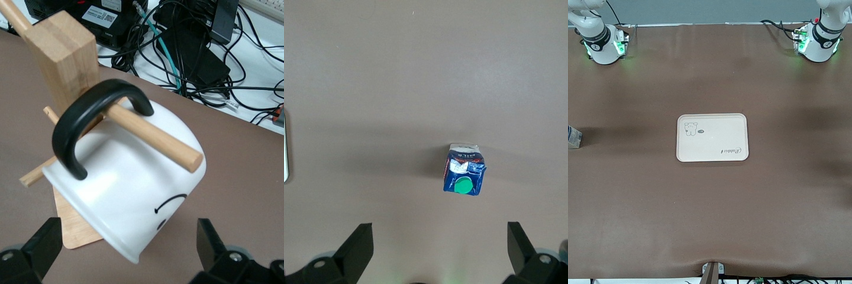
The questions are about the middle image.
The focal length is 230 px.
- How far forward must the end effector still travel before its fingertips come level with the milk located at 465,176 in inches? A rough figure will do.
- roughly 10 inches
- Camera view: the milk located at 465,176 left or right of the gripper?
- right
